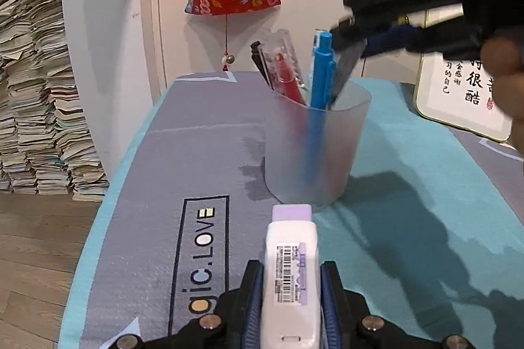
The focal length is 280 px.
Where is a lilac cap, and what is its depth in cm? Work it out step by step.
Position in the image: (282, 211)
Endpoints: (272, 212), (311, 212)
Size in the image = 311 - 272 = 39 px
Physical size ≈ 2.0 cm
Distance from the camera = focal length * physical size / size in the image = 280 * 2.0 / 39 = 14.4 cm
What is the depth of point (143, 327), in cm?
14.0
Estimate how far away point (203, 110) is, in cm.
33.3
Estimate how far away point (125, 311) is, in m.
0.145
